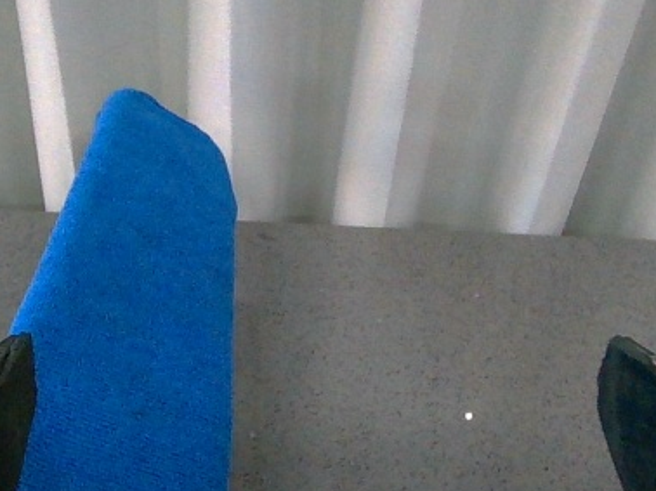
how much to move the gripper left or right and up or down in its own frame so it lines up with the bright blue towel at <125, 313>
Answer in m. left by 0.064 m; down by 0.130 m
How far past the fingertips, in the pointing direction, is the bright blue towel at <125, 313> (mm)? roughly 180 mm
